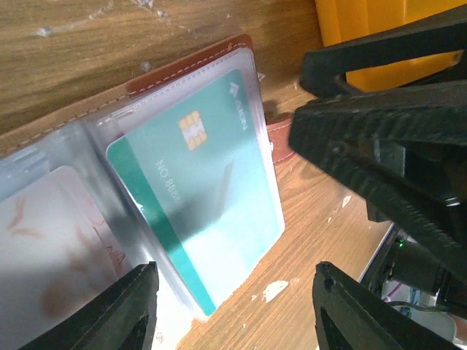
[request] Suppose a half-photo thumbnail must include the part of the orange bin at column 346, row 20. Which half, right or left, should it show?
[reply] Right.
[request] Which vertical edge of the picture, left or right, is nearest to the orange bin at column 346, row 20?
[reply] Right.
